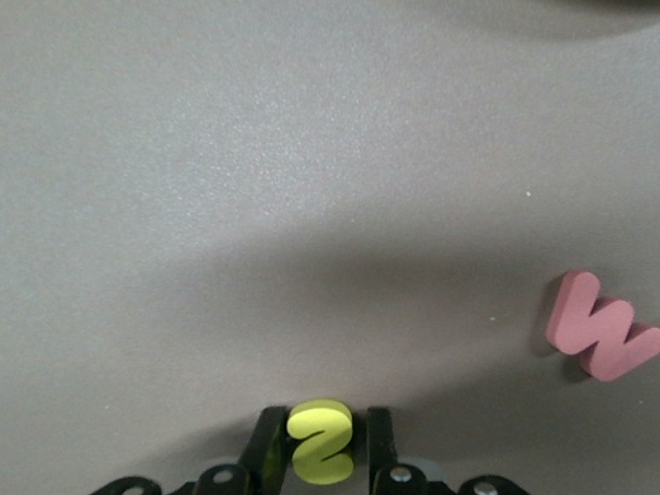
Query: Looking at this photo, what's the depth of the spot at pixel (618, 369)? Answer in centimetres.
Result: Approximately 14.6 cm.
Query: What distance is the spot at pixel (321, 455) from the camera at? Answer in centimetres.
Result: 15.0 cm, roughly.
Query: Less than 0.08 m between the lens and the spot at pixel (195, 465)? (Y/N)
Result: N.
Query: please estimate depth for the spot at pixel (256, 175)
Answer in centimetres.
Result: About 15.2 cm.
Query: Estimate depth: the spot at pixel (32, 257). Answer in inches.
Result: It's 6.2 in away.
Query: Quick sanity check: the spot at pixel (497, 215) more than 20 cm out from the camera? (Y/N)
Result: N.
